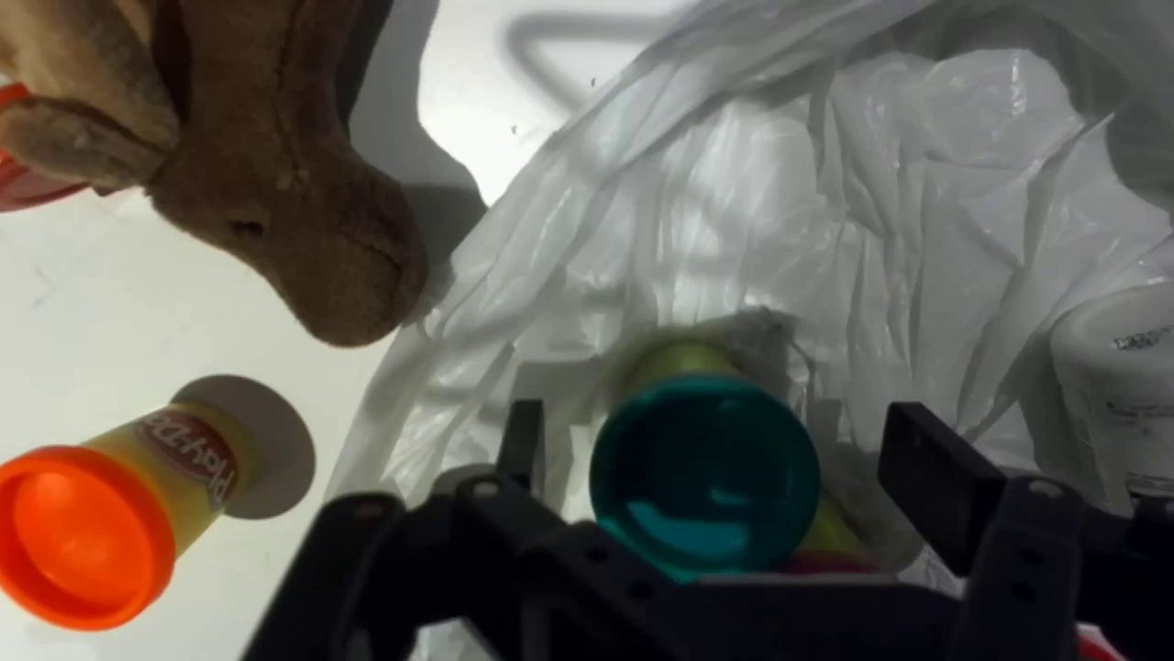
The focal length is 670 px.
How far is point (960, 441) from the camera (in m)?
0.135
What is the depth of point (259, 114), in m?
0.141
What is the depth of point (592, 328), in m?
0.168
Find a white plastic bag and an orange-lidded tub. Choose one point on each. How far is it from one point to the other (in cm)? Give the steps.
White plastic bag: pixel (854, 184), depth ≈ 17.6 cm
Orange-lidded tub: pixel (112, 501), depth ≈ 16.7 cm
Difference across the image ≈ 20.4 cm
Depth difference = 17.6 - 16.7 = 0.9 cm
Straight-line distance = √(difference across the image² + depth difference²) = √(20.4² + 0.9²) = 20.4 cm
